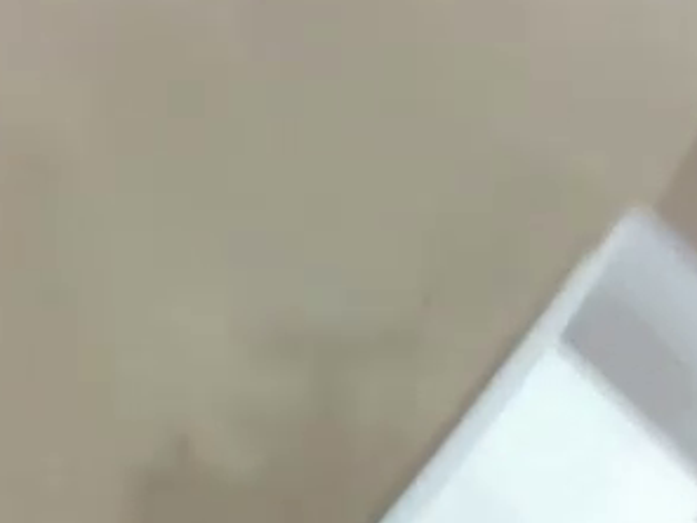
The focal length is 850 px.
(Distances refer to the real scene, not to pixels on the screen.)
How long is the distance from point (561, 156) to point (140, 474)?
27.6 centimetres

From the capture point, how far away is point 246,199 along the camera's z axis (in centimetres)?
43.5

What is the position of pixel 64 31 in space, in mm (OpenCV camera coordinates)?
(-151, -127, 438)

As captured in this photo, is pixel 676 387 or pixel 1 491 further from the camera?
pixel 676 387

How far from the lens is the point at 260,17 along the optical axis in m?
0.45

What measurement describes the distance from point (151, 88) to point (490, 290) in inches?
8.09

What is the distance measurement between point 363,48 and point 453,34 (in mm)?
50

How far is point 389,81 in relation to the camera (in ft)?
1.47

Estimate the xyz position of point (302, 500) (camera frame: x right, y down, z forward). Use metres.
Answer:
(-0.022, 0.120, 0.420)

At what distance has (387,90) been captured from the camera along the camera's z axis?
1.465 ft

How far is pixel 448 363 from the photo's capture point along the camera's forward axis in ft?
1.42

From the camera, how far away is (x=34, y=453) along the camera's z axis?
41.2cm

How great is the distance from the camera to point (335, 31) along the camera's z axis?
44.8 cm

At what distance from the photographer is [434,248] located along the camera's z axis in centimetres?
43.9

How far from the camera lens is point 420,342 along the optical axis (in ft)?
1.42

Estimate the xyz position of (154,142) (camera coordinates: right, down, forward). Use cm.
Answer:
(-10.0, -6.3, 43.5)

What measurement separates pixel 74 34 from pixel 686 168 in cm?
34.4

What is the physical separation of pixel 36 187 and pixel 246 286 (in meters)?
0.12

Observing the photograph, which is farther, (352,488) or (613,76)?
(613,76)

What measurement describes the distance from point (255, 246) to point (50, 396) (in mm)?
131

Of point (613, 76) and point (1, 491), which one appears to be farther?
point (613, 76)
